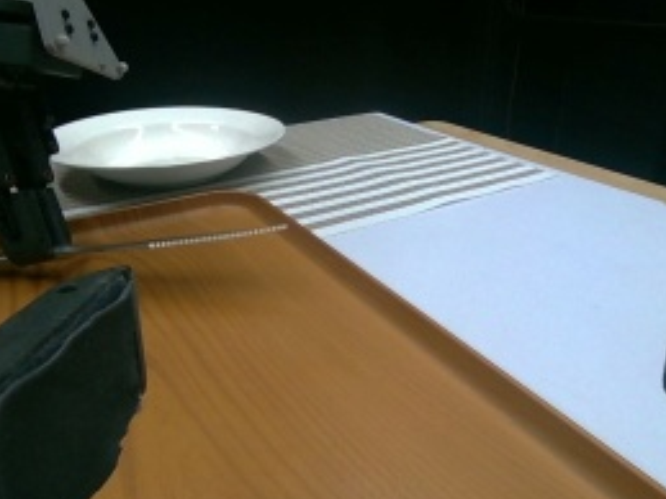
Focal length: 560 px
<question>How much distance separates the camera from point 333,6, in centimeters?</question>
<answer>I'd say 83.4 centimeters.</answer>
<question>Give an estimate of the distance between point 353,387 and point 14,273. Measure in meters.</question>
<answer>Roughly 0.225 meters.</answer>
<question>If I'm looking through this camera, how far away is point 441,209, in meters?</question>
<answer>Depth: 0.432 meters.</answer>
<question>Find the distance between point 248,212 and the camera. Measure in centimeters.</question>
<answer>I'd estimate 41.5 centimeters.</answer>
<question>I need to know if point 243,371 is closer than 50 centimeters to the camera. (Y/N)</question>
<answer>Y</answer>
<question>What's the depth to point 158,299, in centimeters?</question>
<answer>Somewhere near 30.7 centimeters.</answer>
